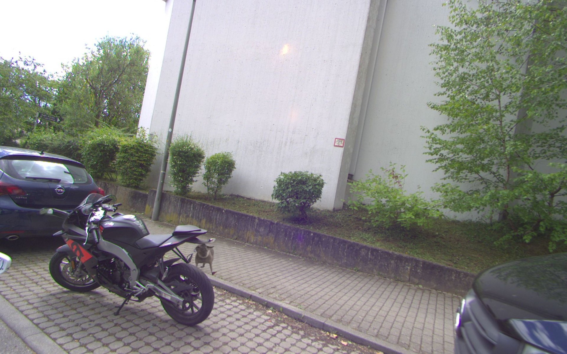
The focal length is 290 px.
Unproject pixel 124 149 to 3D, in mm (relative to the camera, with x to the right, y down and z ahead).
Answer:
(-5006, -1074, 9098)

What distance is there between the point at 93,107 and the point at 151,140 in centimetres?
708

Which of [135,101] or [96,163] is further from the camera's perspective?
[135,101]

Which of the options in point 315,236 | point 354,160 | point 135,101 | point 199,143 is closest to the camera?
point 315,236

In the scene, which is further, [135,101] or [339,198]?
[135,101]

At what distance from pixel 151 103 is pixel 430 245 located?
33.6 feet

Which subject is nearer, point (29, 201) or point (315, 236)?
point (29, 201)

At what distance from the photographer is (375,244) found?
5.78m

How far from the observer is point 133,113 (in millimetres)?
17289

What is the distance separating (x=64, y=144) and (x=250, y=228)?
7840mm

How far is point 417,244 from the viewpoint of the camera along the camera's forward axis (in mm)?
5874

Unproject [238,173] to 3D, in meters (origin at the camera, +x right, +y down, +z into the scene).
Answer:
(-1.40, -0.34, 8.73)

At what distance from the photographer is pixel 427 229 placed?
662 cm

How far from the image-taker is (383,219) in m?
6.01

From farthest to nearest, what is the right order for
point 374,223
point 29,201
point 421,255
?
point 374,223 → point 421,255 → point 29,201

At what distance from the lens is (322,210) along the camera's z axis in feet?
24.8

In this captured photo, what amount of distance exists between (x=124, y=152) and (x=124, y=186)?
3.44ft

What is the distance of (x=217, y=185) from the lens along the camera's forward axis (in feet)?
27.0

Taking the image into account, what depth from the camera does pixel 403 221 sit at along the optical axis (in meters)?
6.75

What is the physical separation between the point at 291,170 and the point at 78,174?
15.8 feet

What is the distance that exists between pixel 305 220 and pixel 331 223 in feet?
1.95

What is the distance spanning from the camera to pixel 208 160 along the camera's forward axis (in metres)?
7.89

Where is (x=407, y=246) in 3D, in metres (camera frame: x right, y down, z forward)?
(2.41, 1.18, 5.74)
